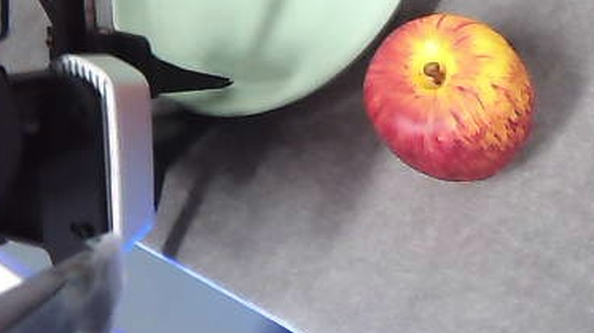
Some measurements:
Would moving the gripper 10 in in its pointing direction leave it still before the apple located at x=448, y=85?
No
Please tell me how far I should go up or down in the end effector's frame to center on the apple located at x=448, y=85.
Down 20 mm
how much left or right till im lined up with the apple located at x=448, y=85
Right 31 mm
